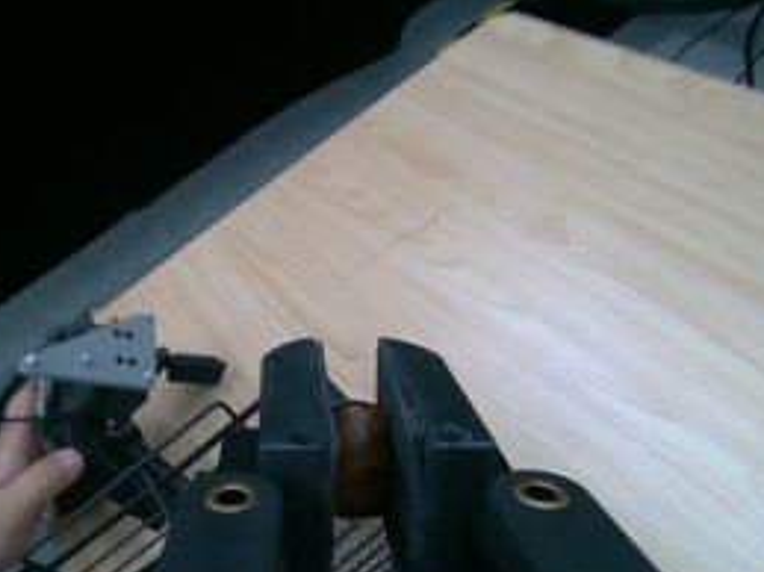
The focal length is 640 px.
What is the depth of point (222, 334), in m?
0.507
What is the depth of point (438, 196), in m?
0.509
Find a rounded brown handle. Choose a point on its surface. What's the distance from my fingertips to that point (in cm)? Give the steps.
Where the fingertips would meet: at (344, 385), depth ≈ 11.2 cm
Rounded brown handle: at (355, 455), depth ≈ 9.4 cm
Forward = object depth - fingertip depth = 9.4 - 11.2 = -1.8 cm
Right of the fingertips ≈ 0.0 cm
Down from the fingertips ≈ 0.9 cm
Straight-line distance = sqrt(forward^2 + right^2 + down^2) = sqrt((-1.8)^2 + 0.0^2 + 0.9^2) = 2.0 cm
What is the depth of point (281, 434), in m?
0.078
